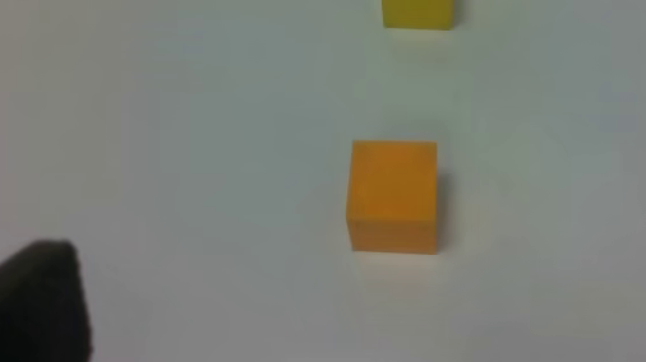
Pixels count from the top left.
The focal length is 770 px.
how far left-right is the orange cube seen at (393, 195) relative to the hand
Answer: 1.0 cm right
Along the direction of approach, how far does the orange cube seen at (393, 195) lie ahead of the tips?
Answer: Around 20.4 cm
